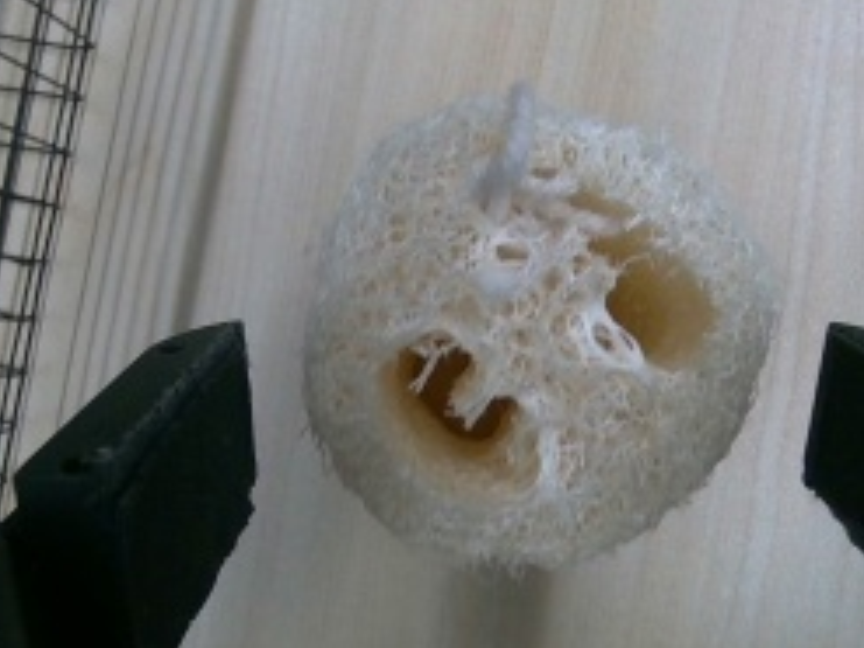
Is the loofah sponge seen at (536, 327) small enough across to fit a 0.04 m opening?
a) Yes
b) No
b

distance camera the loofah sponge seen at (536, 327)
a) 0.04 m
b) 0.10 m
c) 0.07 m
d) 0.03 m
b

